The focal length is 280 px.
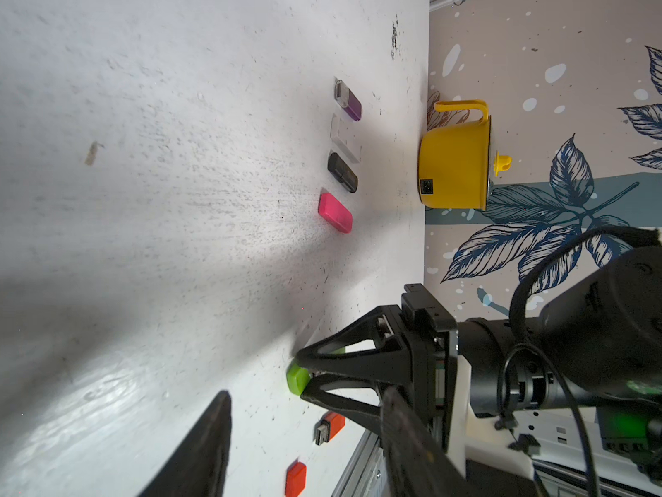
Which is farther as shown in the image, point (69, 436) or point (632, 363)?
point (632, 363)

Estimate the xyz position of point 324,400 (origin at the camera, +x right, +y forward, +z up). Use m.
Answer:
(-0.006, 0.204, -0.102)

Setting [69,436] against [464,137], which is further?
[464,137]

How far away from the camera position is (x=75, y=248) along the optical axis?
8.6cm

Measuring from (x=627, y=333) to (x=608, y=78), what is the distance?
65.7cm

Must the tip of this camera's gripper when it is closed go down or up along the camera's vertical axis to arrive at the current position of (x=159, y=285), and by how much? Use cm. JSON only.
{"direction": "up", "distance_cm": 3.4}

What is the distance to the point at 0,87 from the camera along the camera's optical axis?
2.71 inches

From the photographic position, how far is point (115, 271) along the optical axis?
3.85 inches

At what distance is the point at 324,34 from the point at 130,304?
236 mm

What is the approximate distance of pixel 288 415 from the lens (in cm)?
20.7

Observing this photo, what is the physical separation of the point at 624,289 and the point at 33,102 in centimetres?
24.1

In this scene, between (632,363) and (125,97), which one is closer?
(125,97)

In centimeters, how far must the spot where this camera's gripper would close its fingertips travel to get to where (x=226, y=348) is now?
7.3

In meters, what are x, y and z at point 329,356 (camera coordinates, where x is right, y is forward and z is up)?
(-0.002, 0.202, -0.073)

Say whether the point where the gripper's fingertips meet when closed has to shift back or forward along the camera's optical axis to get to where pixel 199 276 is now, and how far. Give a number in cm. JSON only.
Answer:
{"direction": "forward", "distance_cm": 3.5}

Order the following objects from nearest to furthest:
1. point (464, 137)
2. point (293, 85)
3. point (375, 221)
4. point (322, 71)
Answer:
point (293, 85)
point (322, 71)
point (375, 221)
point (464, 137)

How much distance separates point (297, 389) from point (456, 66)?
0.756m

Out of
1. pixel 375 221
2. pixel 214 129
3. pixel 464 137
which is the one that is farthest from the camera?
pixel 464 137

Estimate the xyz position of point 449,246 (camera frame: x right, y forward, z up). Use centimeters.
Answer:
(29.1, 73.0, 0.5)

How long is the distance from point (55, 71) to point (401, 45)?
477mm

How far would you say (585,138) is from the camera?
1.917 feet

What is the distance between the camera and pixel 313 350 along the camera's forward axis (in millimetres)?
213

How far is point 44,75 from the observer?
77mm

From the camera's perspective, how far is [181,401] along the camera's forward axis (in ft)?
0.413

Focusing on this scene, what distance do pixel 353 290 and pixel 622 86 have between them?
2.110ft

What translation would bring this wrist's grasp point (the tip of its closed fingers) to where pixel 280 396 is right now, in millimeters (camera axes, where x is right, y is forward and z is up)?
(-28, 101, -49)

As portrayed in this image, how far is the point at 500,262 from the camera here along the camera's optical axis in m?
0.681
